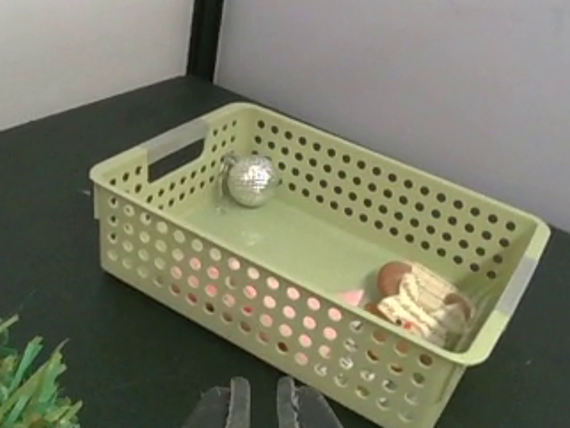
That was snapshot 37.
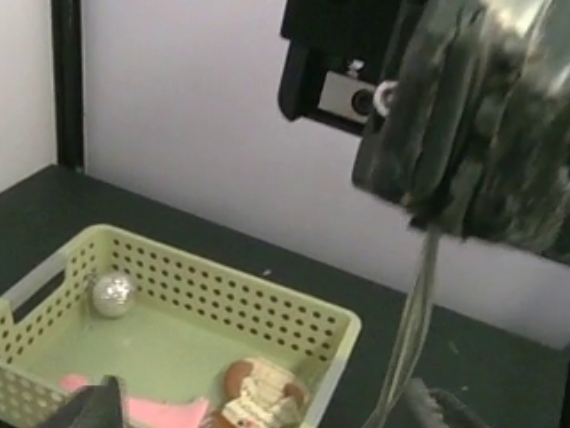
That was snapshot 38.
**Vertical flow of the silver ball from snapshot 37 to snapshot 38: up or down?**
down

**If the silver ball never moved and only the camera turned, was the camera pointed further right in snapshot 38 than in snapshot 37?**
yes

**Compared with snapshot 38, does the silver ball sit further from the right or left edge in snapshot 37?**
left

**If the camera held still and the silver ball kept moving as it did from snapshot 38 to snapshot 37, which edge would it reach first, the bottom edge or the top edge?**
the top edge

